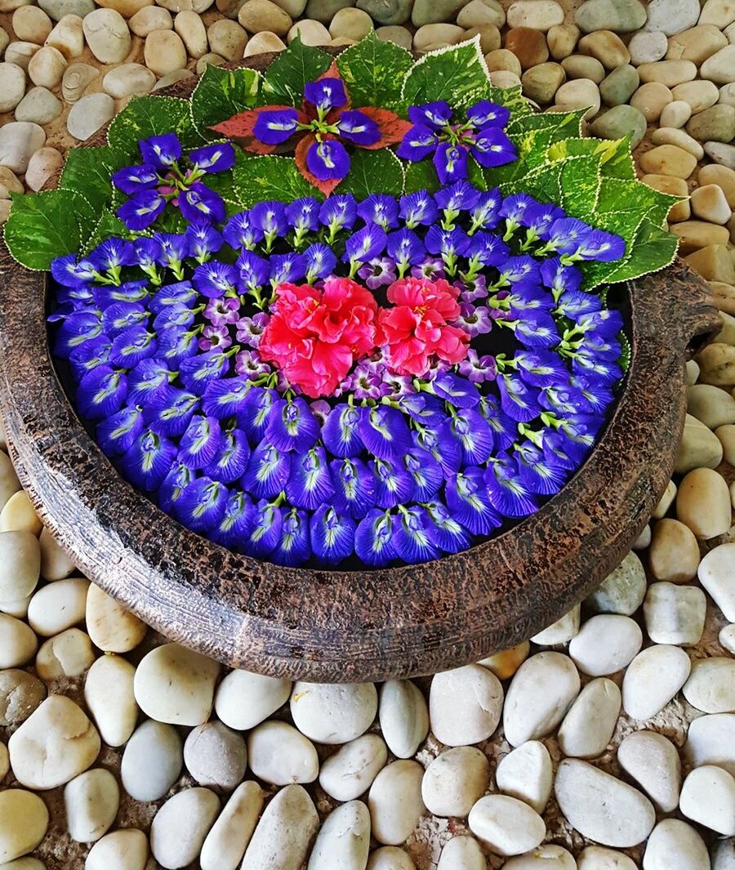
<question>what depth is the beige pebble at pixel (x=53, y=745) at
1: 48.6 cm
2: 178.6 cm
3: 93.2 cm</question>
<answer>3: 93.2 cm</answer>
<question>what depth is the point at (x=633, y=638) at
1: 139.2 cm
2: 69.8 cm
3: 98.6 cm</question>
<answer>3: 98.6 cm</answer>
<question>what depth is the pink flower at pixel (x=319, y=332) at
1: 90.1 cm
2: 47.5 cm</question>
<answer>1: 90.1 cm</answer>
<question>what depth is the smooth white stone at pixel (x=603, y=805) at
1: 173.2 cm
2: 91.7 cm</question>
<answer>2: 91.7 cm</answer>
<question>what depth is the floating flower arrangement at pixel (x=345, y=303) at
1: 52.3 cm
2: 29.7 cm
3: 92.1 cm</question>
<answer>3: 92.1 cm</answer>
